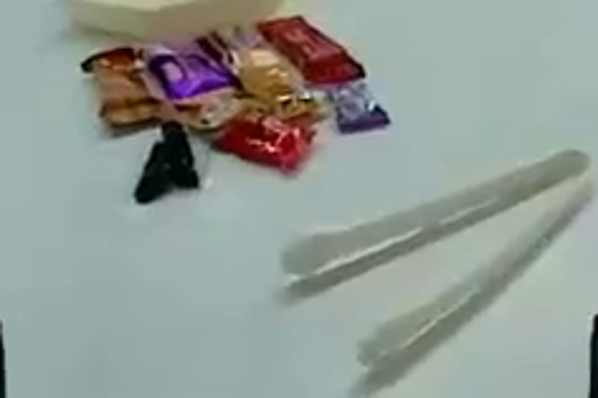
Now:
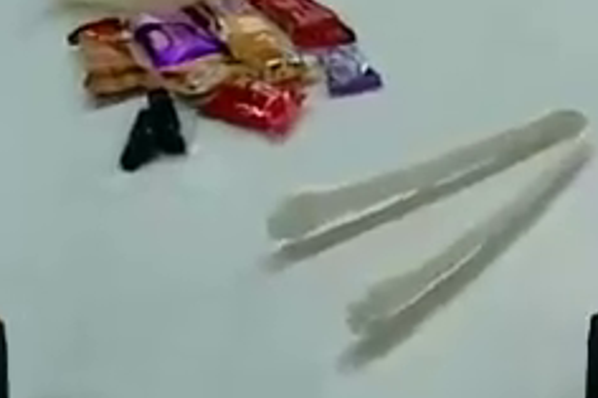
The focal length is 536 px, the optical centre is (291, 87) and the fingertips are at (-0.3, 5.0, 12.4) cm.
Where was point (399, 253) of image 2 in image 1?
[407, 291]
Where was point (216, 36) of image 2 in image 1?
[229, 70]
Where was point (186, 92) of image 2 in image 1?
[199, 126]
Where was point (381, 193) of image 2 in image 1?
[389, 232]
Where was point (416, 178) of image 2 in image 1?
[422, 217]
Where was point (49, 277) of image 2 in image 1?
[60, 300]
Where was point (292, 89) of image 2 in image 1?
[302, 126]
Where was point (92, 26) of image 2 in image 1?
[106, 55]
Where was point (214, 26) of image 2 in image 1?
[226, 59]
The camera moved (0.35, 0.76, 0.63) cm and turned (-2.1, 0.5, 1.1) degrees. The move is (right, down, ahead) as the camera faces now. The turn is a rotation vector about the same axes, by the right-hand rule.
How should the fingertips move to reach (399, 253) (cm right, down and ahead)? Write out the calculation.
Match in image 1: (407, 291)
Lens distortion: too large to triangulate
Depth ≈ 16.6 cm
Right of the camera ≈ 3.5 cm
Down from the camera ≈ 5.4 cm
From the fingertips = (right, down, depth) − fingertips = (3.5, 5.4, 16.6) − (-0.3, 5.0, 12.4) = (3.8, 0.4, 4.2) cm
Is that point where the fingertips would close? no
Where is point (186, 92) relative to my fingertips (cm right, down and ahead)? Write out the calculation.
Match in image 1: (199, 126)
Lens distortion: small
With the camera's turn undone = (199, 126) rotated by (2.1, -0.5, -1.1) degrees = (195, 108)
Shift in y = 108 − 92 = 16 px
Pixels from centre = 108 − 87 = 21 px
Depth = (focal length × move down − pixels from centre × move ahead) / shift = (536 × 0.76 − 21 × 0.63) / 16 = (407.36 − 13.23) / 16 = 394.13 / 16 = 24.6 cm
Right of the camera = (x − centre x) × depth / focal length = (186 − 291) × 24.6 / 536 = -4.8 cm
Down from the camera = (y − centre y) × depth / focal length = (92 − 87) × 24.6 / 536 = 0.2 cm
From the fingertips = (right, down, depth) − fingertips = (-4.8, 0.2, 24.6) − (-0.3, 5.0, 12.4) = (-4.5, -4.8, 12.2) cm
Is that point where the fingertips would close? no
